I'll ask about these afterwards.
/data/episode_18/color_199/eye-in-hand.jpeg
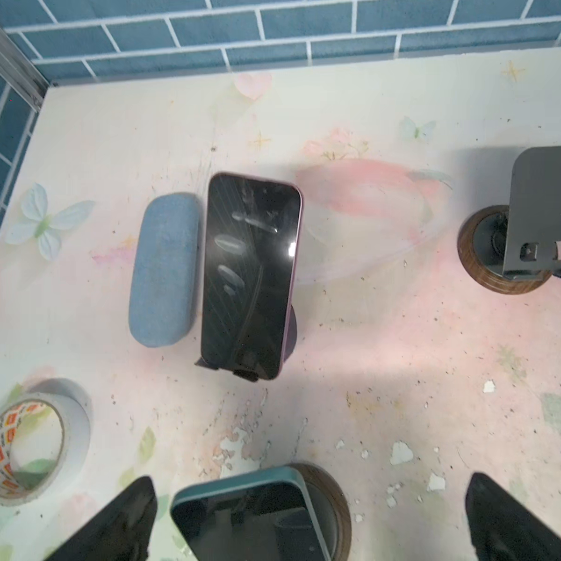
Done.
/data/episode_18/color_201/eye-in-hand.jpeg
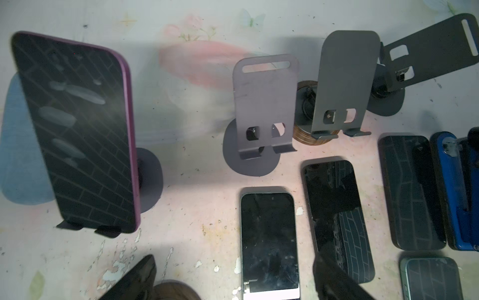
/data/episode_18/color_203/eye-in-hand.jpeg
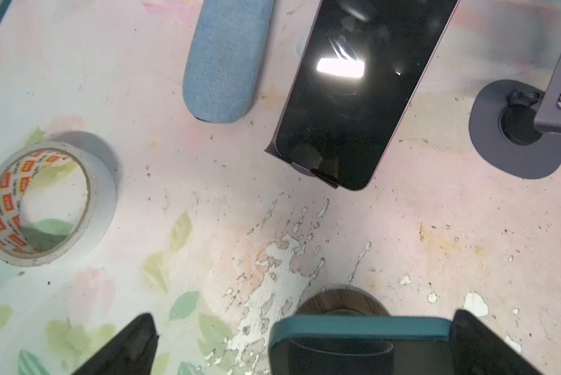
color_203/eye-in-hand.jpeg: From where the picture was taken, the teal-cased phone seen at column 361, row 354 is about 11 cm away.
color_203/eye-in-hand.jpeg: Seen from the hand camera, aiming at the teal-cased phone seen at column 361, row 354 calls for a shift down.
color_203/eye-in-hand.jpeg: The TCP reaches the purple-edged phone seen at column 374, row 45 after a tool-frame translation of 5 cm right, 6 cm up and 12 cm forward.
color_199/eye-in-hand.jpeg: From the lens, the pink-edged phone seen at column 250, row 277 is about 24 cm away.
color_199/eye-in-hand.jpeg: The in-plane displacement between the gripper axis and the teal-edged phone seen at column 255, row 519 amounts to 3 cm left and 8 cm down.
